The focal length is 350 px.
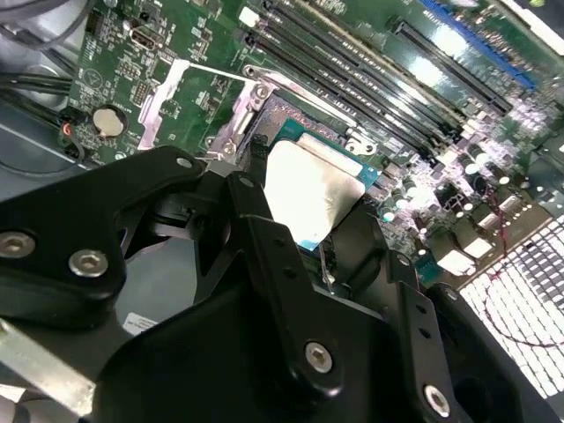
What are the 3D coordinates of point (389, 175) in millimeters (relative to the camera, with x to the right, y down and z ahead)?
(78, -24, 249)

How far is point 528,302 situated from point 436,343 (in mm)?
179

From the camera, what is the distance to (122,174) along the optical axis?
86mm

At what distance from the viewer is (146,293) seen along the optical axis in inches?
8.20

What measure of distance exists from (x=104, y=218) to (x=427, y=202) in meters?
0.241

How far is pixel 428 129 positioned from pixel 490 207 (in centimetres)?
7.8

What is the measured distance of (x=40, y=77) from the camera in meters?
0.234

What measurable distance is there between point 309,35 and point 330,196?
10.8 centimetres

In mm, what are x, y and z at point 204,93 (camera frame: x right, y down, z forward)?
(-49, -75, 226)

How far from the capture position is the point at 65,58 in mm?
232

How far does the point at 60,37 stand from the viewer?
0.168m

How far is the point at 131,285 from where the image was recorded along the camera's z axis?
0.207m

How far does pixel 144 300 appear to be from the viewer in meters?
0.205

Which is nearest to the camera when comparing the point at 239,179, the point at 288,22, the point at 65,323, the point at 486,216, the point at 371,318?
the point at 65,323

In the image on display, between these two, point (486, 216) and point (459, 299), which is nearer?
point (459, 299)

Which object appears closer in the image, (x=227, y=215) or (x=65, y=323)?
(x=65, y=323)

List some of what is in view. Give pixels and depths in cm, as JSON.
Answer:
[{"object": "cpu cover", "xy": [159, 98], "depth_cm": 17.6}]

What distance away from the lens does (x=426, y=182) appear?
253mm
